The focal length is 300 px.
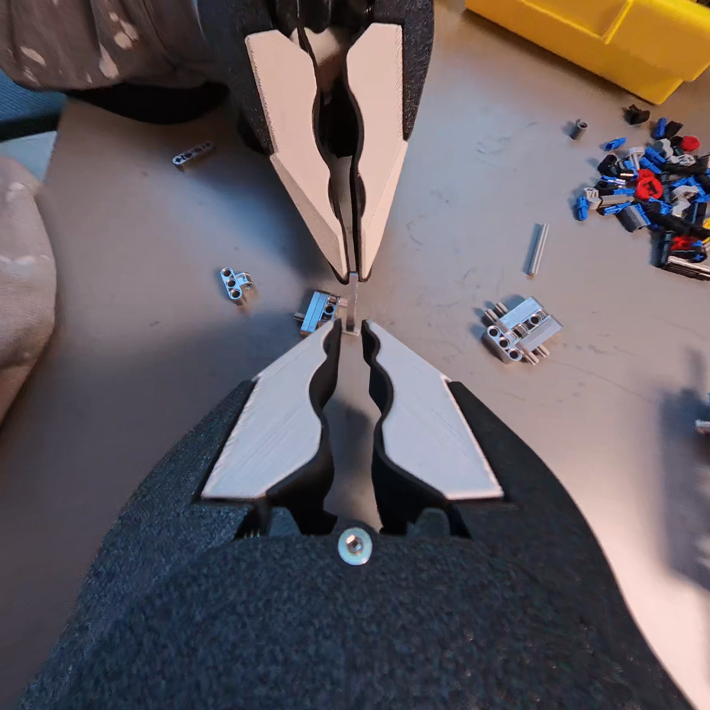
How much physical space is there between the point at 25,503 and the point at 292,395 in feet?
0.551

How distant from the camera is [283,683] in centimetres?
3.8

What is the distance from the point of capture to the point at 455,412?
85 mm

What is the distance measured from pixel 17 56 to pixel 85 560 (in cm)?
32.1

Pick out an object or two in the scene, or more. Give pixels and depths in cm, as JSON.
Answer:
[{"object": "silver screw", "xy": [354, 545], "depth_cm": 5.3}]

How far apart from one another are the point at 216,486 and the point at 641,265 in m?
0.256

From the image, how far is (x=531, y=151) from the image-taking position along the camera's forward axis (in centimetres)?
21.6

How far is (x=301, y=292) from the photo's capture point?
0.604 feet

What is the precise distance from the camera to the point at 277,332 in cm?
17.6

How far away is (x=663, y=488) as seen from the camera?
5.80 inches

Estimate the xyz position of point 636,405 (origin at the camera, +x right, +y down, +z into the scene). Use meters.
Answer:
(0.151, 0.027, 0.160)

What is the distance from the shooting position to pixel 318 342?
11.5cm

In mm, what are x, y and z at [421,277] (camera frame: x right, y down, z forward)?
(42, -48, 186)

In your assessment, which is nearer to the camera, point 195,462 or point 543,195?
point 195,462

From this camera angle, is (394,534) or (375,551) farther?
(394,534)

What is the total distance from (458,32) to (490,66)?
0.050 m

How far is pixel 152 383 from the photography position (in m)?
0.167

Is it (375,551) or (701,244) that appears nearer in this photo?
(375,551)
